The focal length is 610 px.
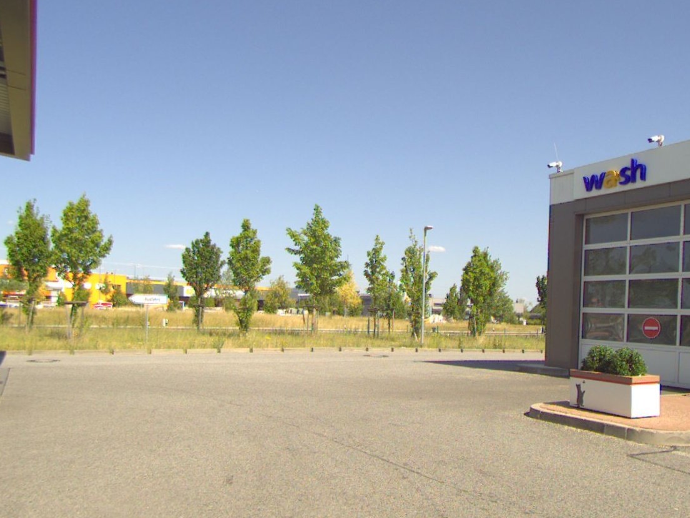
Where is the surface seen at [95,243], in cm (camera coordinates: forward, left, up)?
(2319, 946, 55)

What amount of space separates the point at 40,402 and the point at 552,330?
1086cm

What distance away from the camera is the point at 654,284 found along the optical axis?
16.4m

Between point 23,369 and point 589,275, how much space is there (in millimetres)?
12323

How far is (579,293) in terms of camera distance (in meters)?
14.5

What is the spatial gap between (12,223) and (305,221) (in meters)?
15.3

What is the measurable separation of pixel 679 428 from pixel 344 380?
19.5 ft

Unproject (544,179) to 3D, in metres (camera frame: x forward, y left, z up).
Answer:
(14.67, -4.66, 1.78)

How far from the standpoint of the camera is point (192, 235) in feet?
108

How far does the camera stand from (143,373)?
12128 millimetres

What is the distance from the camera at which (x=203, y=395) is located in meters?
9.28

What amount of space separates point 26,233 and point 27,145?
1465cm

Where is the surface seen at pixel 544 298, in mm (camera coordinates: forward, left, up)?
(14636, -4724, -928)

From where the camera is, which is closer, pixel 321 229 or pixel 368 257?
pixel 321 229

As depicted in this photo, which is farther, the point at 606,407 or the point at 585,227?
the point at 585,227

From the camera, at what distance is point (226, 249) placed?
26.9 meters

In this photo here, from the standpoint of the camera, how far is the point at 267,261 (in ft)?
89.2

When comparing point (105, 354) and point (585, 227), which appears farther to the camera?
point (105, 354)

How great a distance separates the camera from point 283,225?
100ft

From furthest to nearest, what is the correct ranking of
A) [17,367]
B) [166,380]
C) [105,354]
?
[105,354] > [17,367] > [166,380]

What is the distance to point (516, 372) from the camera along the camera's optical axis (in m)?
13.3

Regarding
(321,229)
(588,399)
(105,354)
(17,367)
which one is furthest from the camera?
(321,229)

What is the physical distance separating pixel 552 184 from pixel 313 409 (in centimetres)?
904
